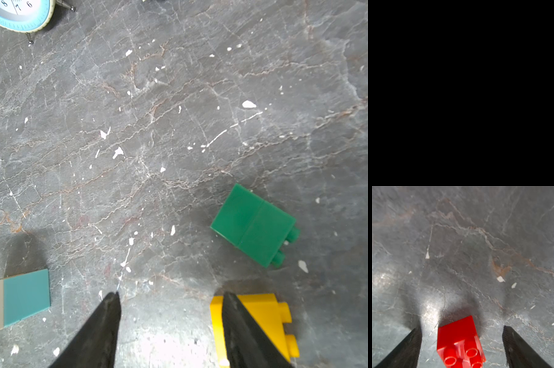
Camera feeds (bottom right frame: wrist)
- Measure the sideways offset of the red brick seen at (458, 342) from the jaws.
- For the red brick seen at (458, 342): 0.3 centimetres left.
